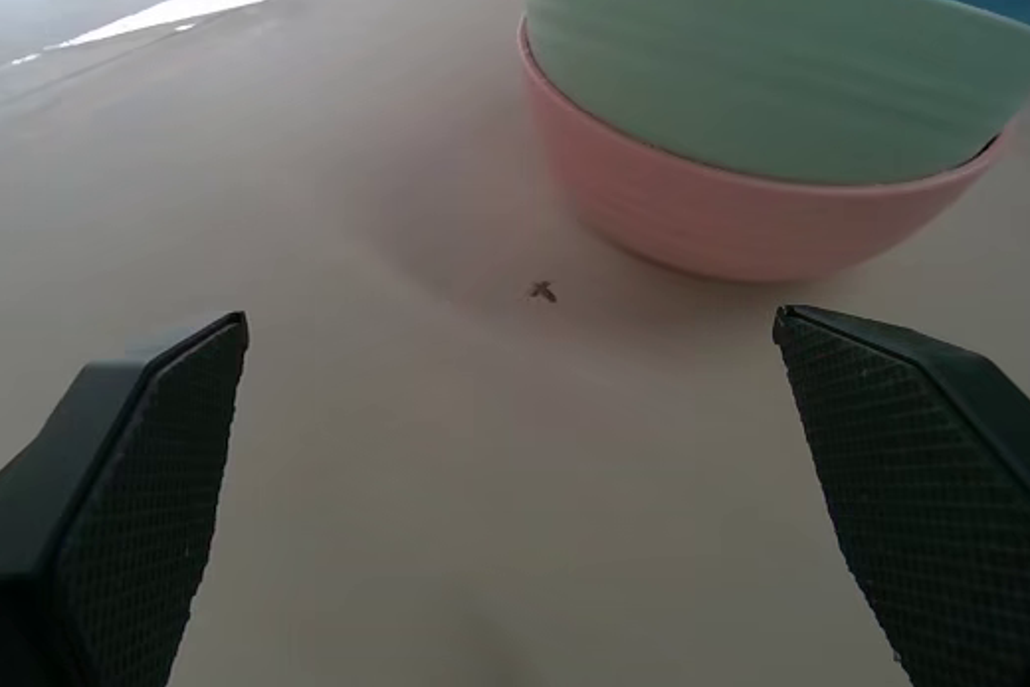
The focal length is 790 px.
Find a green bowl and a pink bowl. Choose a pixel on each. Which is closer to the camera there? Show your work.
Green bowl: at (759, 56), depth ≈ 16.3 cm
Pink bowl: at (741, 214), depth ≈ 18.7 cm
Comparison: 16.3 < 18.7
Closer: green bowl
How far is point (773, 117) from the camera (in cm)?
16.9
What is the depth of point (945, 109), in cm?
16.5
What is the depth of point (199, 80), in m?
0.307
